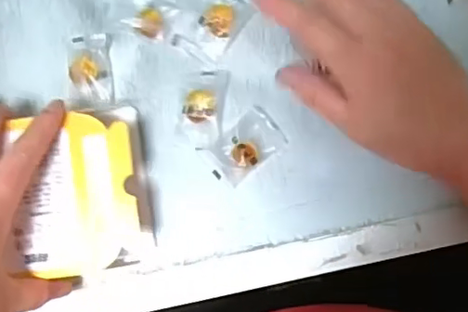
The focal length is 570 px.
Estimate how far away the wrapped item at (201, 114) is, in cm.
39.8
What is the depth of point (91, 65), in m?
0.406
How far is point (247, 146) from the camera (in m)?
0.387
